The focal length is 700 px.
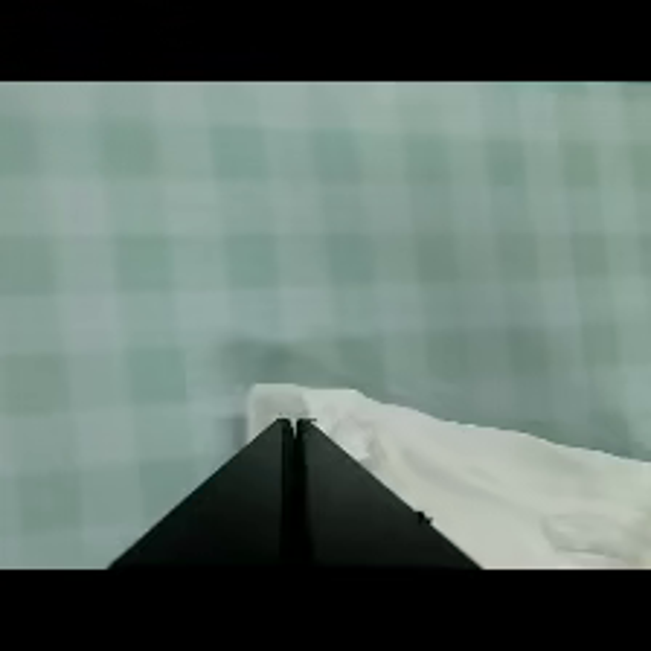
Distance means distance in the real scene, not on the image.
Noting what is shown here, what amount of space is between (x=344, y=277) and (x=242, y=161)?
0.364ft

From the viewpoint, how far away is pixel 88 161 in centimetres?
44.8

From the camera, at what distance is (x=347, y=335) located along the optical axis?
0.52 meters

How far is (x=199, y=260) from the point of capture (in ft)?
1.56

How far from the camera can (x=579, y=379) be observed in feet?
1.93

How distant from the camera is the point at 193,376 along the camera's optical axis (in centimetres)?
47.7

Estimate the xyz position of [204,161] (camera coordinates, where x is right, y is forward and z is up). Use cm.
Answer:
(-6.7, 47.6, 12.0)

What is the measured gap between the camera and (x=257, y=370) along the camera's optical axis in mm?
489

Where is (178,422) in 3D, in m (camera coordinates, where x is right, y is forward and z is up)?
(-0.084, 0.472, -0.058)

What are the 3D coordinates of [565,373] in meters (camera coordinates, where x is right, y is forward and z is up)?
(0.220, 0.585, -0.031)

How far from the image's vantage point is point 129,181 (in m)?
0.46

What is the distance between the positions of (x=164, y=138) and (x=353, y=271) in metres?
0.16

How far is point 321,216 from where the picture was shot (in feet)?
1.67

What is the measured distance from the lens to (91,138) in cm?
44.7

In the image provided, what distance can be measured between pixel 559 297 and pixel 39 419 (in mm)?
415

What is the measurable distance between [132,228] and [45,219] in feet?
0.18

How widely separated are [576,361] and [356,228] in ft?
0.75

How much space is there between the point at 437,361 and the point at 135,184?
261 mm
